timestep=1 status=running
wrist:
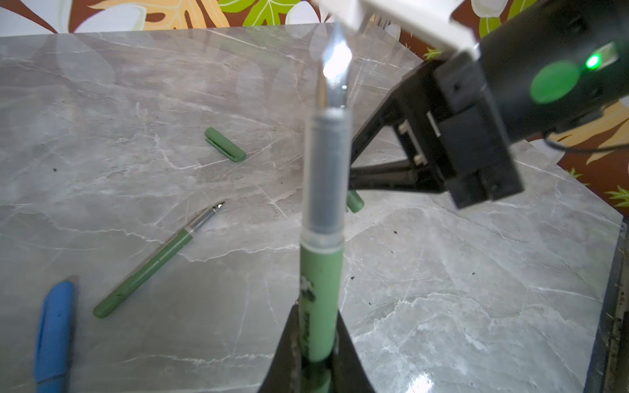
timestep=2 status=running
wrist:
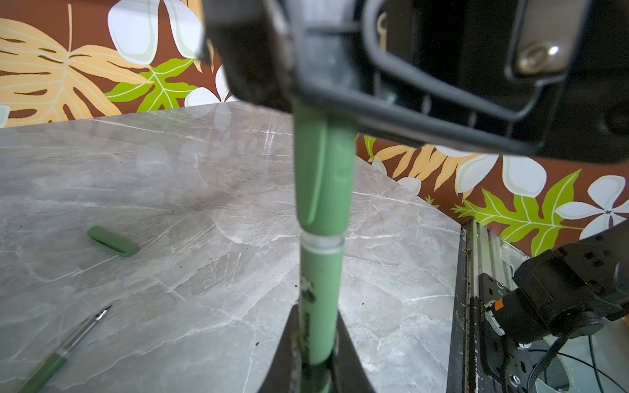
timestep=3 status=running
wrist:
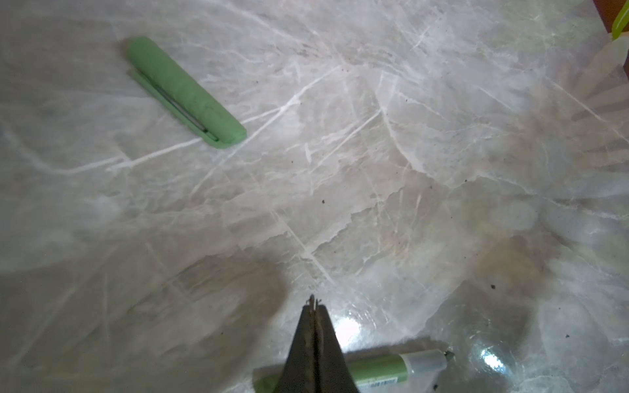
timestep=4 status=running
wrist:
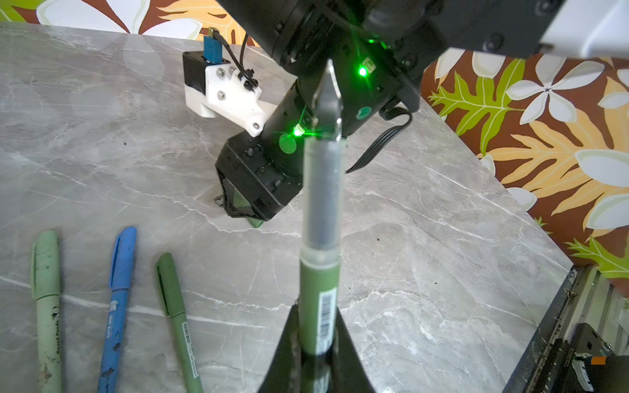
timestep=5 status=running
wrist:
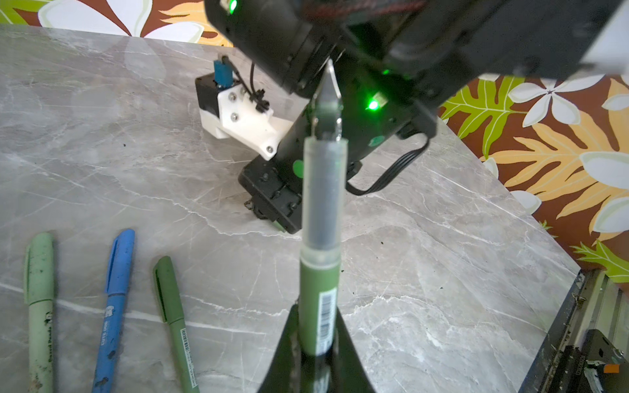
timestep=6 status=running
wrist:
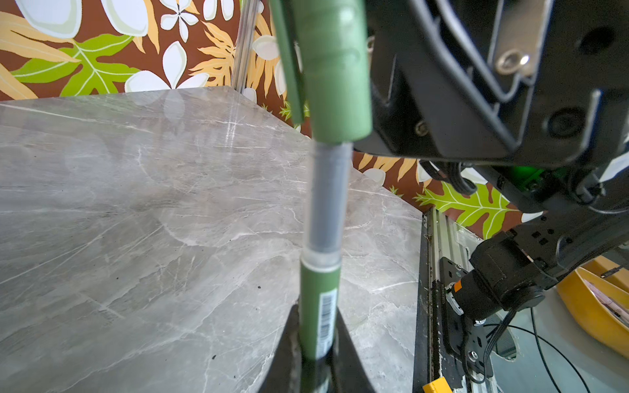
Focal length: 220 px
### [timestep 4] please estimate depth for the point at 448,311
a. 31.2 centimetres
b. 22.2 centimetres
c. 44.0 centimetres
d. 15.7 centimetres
a

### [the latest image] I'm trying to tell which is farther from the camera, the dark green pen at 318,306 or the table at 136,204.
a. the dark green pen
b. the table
b

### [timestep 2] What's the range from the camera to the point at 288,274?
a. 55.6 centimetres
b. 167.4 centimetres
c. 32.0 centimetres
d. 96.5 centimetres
c

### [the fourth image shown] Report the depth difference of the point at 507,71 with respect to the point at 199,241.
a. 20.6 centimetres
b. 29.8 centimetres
b

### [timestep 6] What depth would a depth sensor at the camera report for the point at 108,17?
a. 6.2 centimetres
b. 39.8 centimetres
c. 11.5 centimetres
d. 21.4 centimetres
b

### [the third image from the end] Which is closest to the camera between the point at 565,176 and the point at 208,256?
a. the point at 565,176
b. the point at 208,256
b

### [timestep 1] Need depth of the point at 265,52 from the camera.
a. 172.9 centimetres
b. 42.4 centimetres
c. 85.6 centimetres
b

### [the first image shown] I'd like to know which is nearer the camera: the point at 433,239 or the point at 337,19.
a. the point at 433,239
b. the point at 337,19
b

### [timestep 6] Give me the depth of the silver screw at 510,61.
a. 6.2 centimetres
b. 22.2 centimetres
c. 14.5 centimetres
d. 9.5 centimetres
a

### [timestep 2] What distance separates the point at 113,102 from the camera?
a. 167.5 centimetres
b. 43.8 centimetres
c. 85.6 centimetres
b

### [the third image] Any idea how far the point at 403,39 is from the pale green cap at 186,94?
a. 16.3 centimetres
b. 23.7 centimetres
a

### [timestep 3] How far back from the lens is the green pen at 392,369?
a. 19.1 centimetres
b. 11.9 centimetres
b

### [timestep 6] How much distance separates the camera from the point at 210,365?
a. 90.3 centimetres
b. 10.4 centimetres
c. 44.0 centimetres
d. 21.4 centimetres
d

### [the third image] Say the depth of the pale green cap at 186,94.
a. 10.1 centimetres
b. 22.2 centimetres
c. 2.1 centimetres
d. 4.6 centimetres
a

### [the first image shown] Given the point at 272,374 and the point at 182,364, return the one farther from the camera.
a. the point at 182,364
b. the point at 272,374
a

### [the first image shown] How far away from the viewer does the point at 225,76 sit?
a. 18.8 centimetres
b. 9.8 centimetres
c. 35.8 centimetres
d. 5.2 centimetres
c

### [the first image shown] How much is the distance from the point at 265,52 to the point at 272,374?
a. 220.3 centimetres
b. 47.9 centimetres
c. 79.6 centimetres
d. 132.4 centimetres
b

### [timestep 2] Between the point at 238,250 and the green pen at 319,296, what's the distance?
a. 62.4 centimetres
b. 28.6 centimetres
b

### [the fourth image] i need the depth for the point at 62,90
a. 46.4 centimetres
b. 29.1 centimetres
b

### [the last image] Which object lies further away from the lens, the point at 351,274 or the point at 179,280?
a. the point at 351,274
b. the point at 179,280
a

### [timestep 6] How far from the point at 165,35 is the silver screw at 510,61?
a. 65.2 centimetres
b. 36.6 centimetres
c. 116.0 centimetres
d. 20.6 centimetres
a

